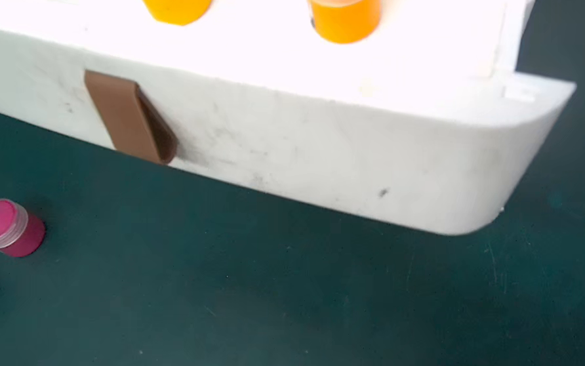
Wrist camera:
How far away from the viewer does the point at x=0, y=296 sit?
0.354 metres from the camera.
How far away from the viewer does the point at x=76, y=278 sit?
0.354 metres from the camera.
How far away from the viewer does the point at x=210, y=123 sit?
0.152 metres from the camera.
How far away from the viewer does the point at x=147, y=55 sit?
0.134 metres from the camera.
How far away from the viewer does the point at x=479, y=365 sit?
0.286 metres from the camera.
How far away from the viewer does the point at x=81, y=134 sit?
0.195 metres from the camera.
